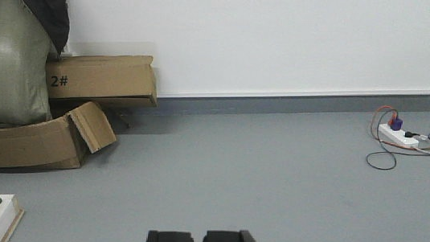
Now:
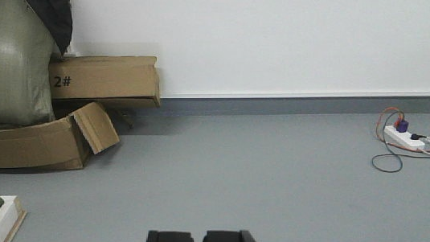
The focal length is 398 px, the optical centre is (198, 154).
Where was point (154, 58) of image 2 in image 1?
[150, 57]
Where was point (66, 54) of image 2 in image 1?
[63, 54]
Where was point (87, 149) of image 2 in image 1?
[84, 149]
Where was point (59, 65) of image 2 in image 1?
[55, 65]
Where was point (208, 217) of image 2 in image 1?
[206, 216]
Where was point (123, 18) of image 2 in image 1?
[119, 17]
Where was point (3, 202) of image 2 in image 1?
[1, 200]
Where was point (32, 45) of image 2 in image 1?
[29, 45]
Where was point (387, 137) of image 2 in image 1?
[381, 135]
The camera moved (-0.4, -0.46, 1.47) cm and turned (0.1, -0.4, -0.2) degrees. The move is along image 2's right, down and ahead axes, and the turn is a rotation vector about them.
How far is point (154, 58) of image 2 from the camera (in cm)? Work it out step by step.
Match in image 1: (150, 57)
Lens distortion: small
With the camera's turn undone = (150, 57) rotated by (-0.1, 0.4, 0.2) degrees = (153, 58)
Disparity in x = 153 - 154 = -1 px, too small to triangulate
Depth ≈ 203.7 cm
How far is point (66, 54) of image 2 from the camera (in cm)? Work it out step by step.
Match in image 1: (63, 54)
Lens distortion: small
With the camera's turn undone = (63, 54) rotated by (-0.1, 0.4, 0.2) degrees = (66, 55)
Disparity in y = 55 - 54 = 1 px, too small to triangulate
Depth ≈ 209.4 cm
